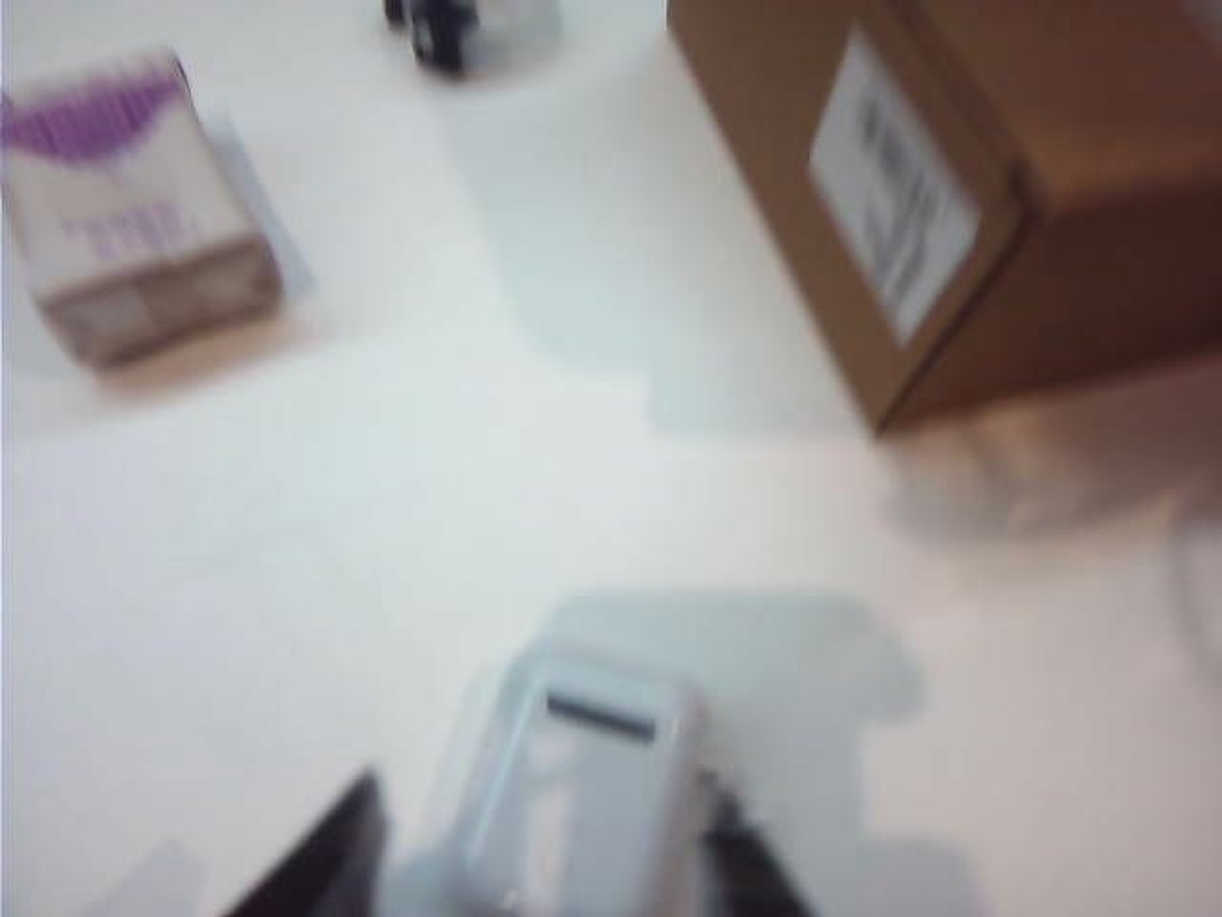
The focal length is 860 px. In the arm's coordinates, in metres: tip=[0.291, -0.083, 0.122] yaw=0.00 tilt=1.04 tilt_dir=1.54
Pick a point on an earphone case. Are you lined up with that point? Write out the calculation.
Earphone case: pixel (583, 795)
Where the gripper would land, going straight down: (550, 874)
Gap right in the picture ≈ 0.006 m
Gap up in the picture ≈ 0.013 m
Picture right, in the arm's axes = (cos(yaw), sin(yaw)) = (cos(0.00), sin(0.00)) = (1.000, 0.000)
Picture up, in the arm's axes = (-sin(yaw), cos(yaw)) = (0.000, 1.000)
Move = gap right · picture right + gap up · picture up = 0.006 · (1.000, 0.000) + 0.013 · (0.000, 1.000) = (0.006, 0.013) m
Target = tip + move = (0.291, -0.083) + (0.006, 0.013) = (0.297, -0.070) m
Length of the move = √(0.006² + 0.013²) = 0.014 m
Lined up (within 0.02 m)? 0.014 < 0.02, so yes
